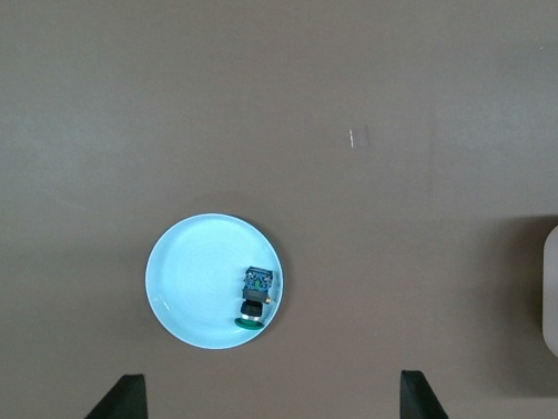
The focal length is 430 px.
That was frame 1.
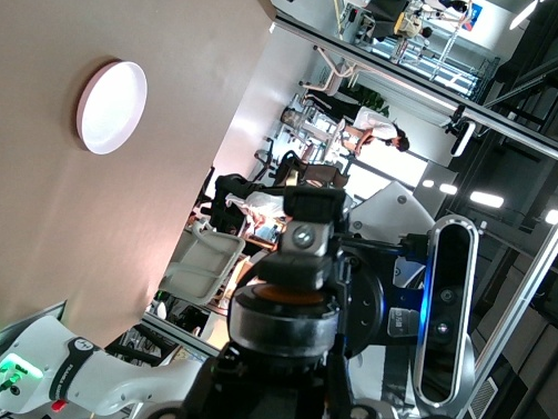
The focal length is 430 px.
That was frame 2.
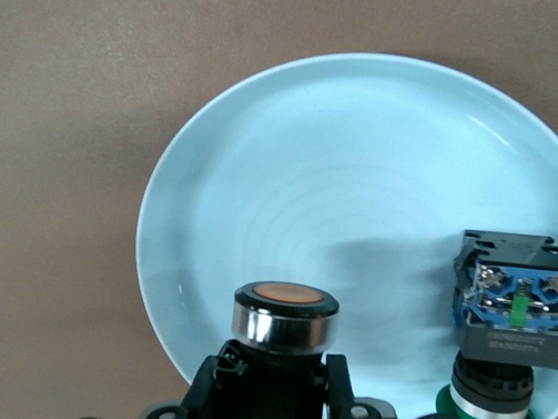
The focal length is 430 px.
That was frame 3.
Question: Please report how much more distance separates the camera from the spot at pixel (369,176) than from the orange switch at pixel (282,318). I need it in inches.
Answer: Around 1.2 inches.

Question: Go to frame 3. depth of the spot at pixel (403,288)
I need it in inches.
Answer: Around 6.9 inches.

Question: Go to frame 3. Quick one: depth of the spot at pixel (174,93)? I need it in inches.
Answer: Around 6.9 inches.

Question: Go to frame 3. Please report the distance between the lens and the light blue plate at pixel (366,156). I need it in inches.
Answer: Around 6.3 inches.

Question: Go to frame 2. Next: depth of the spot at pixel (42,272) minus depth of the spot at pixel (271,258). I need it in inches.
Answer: Around 29.3 inches.

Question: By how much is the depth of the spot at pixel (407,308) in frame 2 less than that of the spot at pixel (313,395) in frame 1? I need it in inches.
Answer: 13.9 inches.

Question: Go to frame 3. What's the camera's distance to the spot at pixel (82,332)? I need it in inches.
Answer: Around 9.4 inches.

